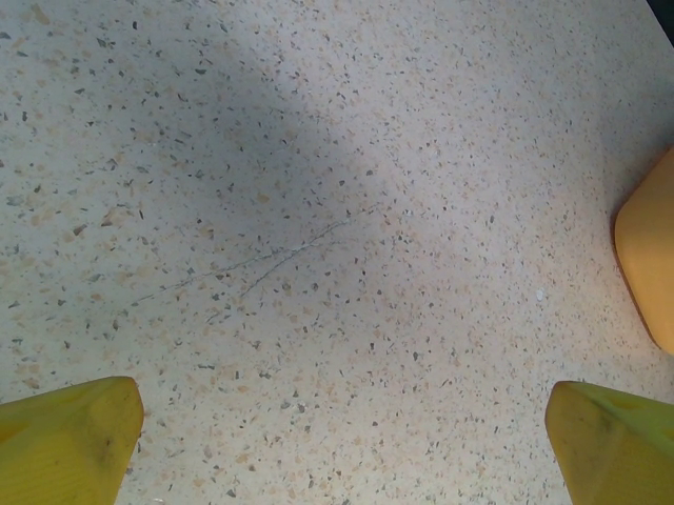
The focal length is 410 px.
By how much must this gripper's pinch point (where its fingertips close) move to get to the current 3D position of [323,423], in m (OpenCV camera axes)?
(-0.007, 0.040, 0.084)

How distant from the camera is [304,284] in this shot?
0.599 ft

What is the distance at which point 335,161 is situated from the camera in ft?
0.660

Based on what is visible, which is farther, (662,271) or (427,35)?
(662,271)

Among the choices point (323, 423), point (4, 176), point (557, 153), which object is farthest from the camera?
point (557, 153)

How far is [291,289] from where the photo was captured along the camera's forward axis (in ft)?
0.586

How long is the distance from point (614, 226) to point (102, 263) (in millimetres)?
370

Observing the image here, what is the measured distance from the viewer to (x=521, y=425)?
243mm

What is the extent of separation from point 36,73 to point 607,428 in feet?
0.632

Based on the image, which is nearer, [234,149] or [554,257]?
[234,149]

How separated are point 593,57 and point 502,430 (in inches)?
13.28

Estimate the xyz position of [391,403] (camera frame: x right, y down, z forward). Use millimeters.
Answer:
(26, 73, 196)

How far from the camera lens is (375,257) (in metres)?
0.205

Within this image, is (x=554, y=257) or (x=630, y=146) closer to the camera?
(x=554, y=257)

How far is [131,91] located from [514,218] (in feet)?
0.754

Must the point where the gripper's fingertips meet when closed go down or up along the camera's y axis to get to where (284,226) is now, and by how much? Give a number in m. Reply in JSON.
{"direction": "up", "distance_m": 0.045}

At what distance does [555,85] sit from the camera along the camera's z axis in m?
0.323

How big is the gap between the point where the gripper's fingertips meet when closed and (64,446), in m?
0.053

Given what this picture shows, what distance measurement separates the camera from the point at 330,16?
21.4 cm

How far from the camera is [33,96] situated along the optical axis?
14.0cm

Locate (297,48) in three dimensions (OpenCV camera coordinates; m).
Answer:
(-0.019, -0.100, 0.200)

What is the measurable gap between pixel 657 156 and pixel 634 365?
0.221 metres

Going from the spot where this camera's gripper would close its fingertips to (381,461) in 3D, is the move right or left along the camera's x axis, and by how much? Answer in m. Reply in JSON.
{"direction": "right", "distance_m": 0.020}

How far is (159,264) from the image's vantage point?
0.152 metres

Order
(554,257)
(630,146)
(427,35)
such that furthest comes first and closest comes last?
(630,146) → (554,257) → (427,35)

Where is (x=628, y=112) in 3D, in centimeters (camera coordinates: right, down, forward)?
(27.8, -13.4, 38.7)

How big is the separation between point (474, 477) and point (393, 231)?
5.44 inches
